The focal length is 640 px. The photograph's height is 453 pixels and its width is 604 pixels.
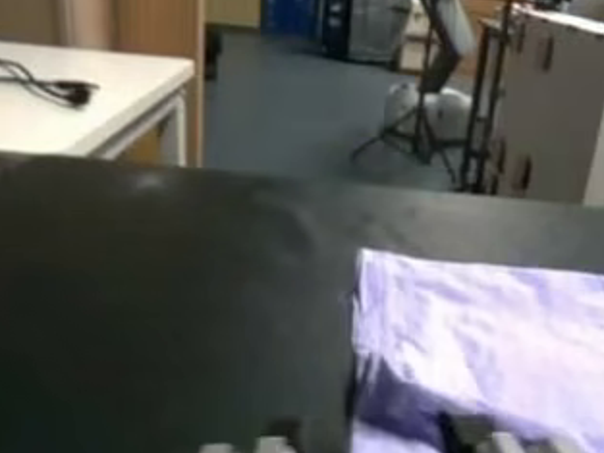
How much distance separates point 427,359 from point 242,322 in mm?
105

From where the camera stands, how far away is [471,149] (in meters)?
3.347

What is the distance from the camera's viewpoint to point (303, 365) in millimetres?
319

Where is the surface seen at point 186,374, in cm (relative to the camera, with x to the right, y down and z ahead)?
(-5.6, 7.2, 30.8)

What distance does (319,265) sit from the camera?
1.387 ft

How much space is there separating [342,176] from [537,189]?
1.690m

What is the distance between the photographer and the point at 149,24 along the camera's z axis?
2.094 meters

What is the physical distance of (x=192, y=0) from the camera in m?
1.931

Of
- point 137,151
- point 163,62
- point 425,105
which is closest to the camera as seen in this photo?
point 163,62

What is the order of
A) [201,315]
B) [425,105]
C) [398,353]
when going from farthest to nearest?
[425,105] > [201,315] > [398,353]

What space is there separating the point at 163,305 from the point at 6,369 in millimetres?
89

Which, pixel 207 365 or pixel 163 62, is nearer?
pixel 207 365

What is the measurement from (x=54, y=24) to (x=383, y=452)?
1768 millimetres

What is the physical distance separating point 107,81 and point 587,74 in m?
0.936

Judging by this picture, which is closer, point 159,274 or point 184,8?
point 159,274

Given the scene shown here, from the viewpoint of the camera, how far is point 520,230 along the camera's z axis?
1.640 feet

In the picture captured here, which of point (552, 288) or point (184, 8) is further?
point (184, 8)

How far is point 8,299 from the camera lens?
0.362 m

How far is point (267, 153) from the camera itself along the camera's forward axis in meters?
3.443

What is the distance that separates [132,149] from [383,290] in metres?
2.009

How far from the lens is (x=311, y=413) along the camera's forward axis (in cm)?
28.6

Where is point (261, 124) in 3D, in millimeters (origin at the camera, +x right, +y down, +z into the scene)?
(-238, -615, 3965)

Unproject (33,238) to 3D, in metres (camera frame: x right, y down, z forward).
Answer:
(-0.177, 0.009, 0.436)
